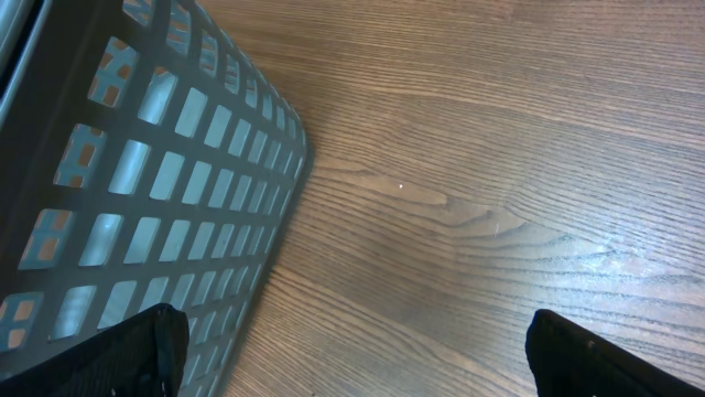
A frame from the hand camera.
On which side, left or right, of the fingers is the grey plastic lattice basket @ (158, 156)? left
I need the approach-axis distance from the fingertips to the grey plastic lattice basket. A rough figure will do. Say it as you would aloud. ten centimetres
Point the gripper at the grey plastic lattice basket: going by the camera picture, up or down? up
